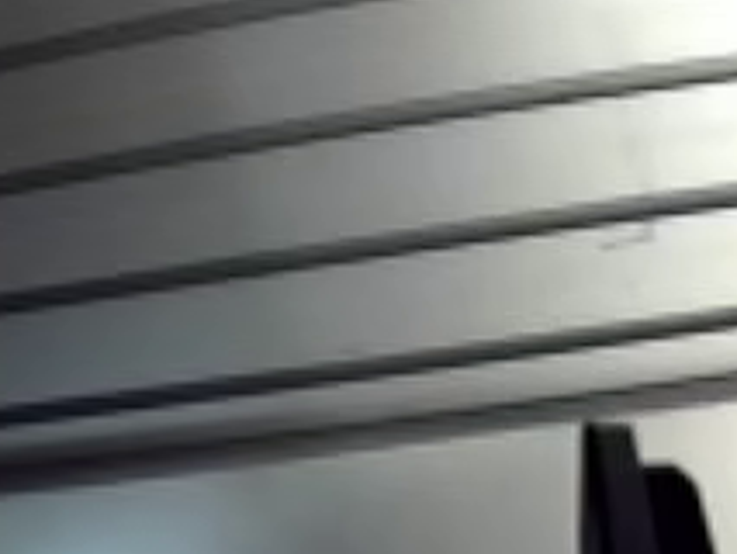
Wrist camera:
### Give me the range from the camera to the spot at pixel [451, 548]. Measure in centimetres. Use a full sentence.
Relative to the camera, the spot at pixel [451, 548] sits at a depth of 54.5 cm.

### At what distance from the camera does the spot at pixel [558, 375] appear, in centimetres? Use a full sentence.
Along the camera's viewing axis, the spot at pixel [558, 375] is 53.1 cm out.

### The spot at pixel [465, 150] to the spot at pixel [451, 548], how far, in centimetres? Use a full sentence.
The distance of the spot at pixel [465, 150] from the spot at pixel [451, 548] is about 16.6 cm.

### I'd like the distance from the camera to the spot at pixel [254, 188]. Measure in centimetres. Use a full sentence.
The z-distance from the camera to the spot at pixel [254, 188] is 51.8 cm.

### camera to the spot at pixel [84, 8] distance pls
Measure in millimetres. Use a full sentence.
In this image, the depth of the spot at pixel [84, 8] is roughly 502 mm.

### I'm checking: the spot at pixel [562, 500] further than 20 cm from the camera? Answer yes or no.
yes

